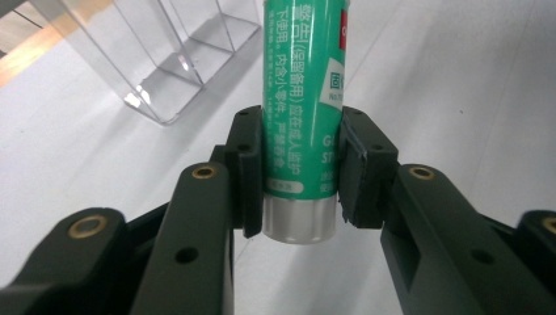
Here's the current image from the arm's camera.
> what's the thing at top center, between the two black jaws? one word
Tube
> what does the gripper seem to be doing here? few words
Gripping and holding an item
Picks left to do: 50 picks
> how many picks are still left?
50 picks
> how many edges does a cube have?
12 edges
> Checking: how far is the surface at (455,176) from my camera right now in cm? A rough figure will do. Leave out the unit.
16
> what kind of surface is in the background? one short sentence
It's a plain white, flat surface.
